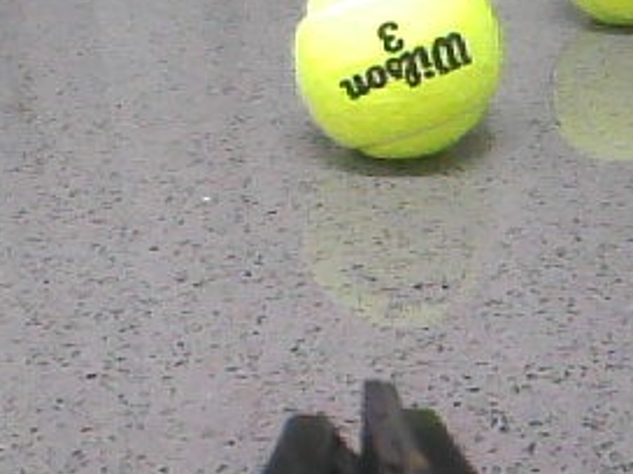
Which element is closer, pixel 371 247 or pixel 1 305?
pixel 1 305

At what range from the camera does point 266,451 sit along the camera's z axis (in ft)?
0.819

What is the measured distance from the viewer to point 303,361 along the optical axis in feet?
0.922

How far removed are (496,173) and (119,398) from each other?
16.4 centimetres

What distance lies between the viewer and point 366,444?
115 millimetres

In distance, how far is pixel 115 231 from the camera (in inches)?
13.94

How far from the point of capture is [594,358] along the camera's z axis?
0.275 metres

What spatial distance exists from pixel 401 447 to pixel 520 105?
0.347 metres

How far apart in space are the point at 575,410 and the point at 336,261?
94 mm

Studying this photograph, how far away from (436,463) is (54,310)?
0.221 m

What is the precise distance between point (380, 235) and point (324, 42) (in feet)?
0.224

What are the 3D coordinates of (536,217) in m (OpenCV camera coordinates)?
(0.068, -0.006, 0.349)

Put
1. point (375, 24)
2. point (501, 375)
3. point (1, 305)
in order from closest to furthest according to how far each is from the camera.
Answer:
point (501, 375) < point (1, 305) < point (375, 24)

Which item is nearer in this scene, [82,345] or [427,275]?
[82,345]

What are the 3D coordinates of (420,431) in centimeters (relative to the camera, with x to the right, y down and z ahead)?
(1.0, 1.9, 11.3)

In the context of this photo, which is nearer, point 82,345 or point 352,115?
point 82,345

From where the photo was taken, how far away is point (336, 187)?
0.377 meters

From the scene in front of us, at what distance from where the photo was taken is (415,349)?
284 mm

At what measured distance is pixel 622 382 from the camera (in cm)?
26.7

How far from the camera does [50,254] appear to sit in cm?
34.2

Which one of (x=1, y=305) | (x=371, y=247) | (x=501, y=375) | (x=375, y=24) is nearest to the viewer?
(x=501, y=375)

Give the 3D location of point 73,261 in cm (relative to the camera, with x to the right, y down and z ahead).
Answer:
(-7.1, 0.7, 33.6)

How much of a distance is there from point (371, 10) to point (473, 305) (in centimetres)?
10.9
